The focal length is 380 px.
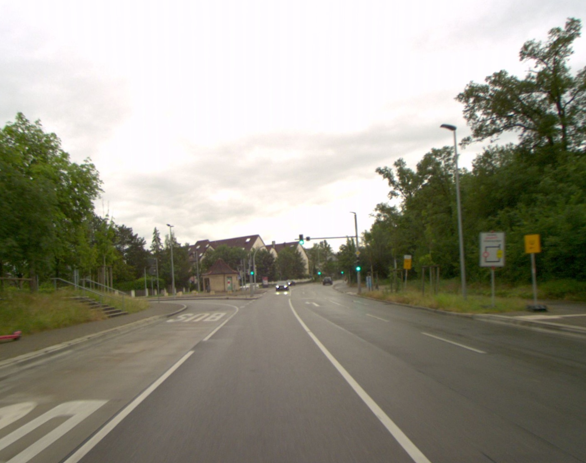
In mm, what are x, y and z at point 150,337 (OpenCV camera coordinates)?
(-4609, 3393, 11428)

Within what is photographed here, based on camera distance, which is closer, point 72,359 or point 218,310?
point 72,359

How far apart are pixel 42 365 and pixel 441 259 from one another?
111 ft

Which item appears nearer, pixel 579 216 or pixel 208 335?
pixel 208 335

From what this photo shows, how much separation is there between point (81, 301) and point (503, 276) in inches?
955

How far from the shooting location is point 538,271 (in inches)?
907

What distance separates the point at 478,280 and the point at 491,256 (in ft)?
48.4

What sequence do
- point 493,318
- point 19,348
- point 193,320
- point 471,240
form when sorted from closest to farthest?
point 19,348
point 493,318
point 193,320
point 471,240

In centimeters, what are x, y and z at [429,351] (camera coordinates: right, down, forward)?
(296, 268, 835)

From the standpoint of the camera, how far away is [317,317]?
16.4 meters

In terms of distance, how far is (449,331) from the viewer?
1136 centimetres

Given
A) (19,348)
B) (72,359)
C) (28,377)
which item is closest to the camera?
(28,377)

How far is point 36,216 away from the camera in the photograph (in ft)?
40.7

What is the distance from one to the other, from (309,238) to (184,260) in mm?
41691

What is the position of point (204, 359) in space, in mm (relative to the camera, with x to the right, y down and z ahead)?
(-1988, 2845, 7971)

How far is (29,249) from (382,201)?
67755 millimetres

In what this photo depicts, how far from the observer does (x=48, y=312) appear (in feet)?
44.4

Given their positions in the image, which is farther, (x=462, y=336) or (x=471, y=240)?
(x=471, y=240)

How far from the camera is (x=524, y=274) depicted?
24.1 m

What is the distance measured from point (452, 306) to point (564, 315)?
4.19m

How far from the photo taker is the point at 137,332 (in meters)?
13.1

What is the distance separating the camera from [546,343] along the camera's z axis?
30.5 ft

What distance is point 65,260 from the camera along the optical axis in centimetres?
2979
